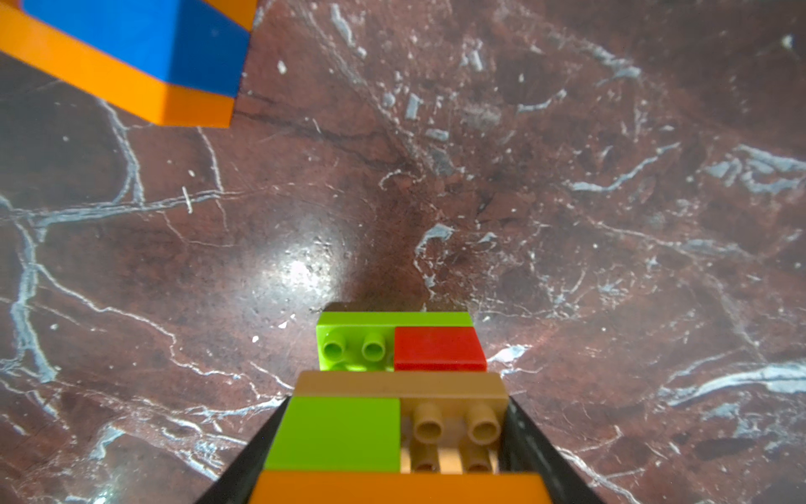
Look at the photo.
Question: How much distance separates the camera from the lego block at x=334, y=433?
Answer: 72mm

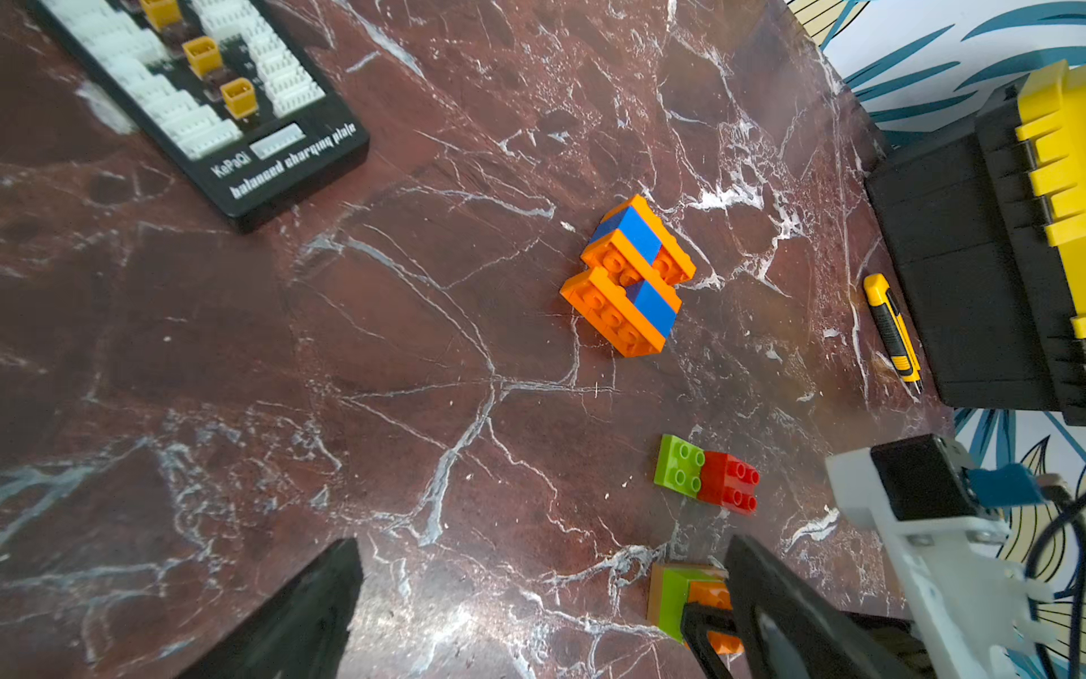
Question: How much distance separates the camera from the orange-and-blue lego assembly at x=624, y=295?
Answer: 219mm

